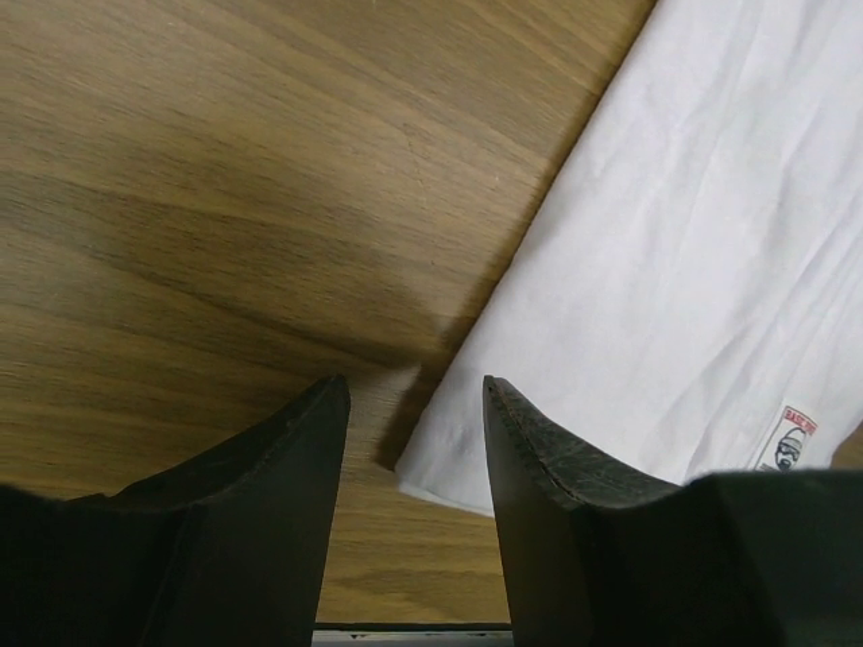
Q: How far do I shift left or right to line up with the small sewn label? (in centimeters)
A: 18.2 right
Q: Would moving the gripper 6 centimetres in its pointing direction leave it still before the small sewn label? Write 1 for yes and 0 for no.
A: 0
